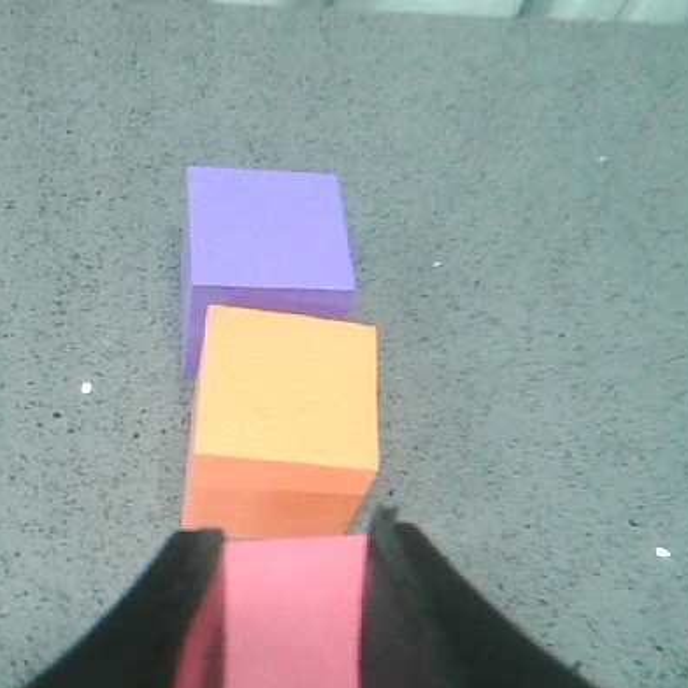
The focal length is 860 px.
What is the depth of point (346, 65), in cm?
48.9
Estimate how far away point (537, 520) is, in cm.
34.2
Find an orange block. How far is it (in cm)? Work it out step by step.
Location: (285, 457)
Endpoints: (194, 417), (376, 437)
Apparent span = √((376 - 194)² + (437 - 417)²) = 183 px
Real span ≈ 5.9 cm
Depth = focal length × real span / apparent span = 860 × 5.9 / 183 = 27.7 cm
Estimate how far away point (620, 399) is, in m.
0.383
